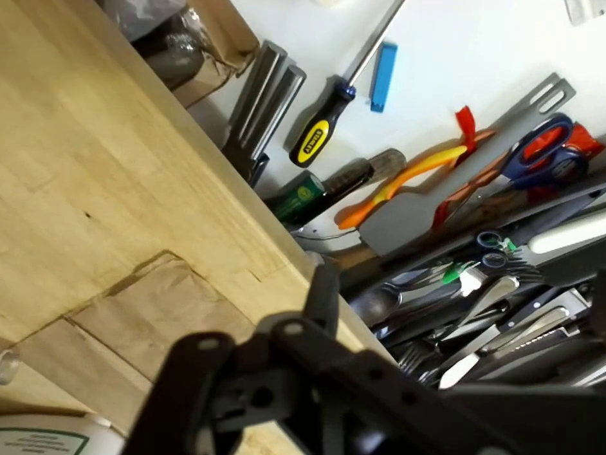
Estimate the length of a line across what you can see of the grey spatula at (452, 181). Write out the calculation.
Actual size ~ 25.2 cm
Edge pixels: (369, 245), (573, 90)
Apparent size = sqrt((573 - 369)**2 + (245 - 90)**2) = 256 px
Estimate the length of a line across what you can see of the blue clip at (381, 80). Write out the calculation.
Actual size ~ 6.1 cm
Edge pixels: (375, 111), (389, 43)
Apparent size = sqrt((389 - 375)**2 + (111 - 43)**2) = 69 px
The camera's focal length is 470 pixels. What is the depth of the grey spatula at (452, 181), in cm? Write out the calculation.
Depth = focal length * actual size / apparent size = 470 * 25.2 / 256 = 46.3 cm
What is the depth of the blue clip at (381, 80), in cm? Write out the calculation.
Depth = focal length * actual size / apparent size = 470 * 6.1 / 69 = 41.6 cm
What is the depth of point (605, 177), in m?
0.440
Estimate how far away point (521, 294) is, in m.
0.548
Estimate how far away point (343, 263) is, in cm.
55.0
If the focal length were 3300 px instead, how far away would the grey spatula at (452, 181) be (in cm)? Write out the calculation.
Depth = focal length * actual size / apparent size = 3300 * 25.2 / 256 = 324.8 cm
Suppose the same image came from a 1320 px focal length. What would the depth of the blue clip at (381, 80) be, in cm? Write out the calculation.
Depth = focal length * actual size / apparent size = 1320 * 6.1 / 69 = 116.7 cm
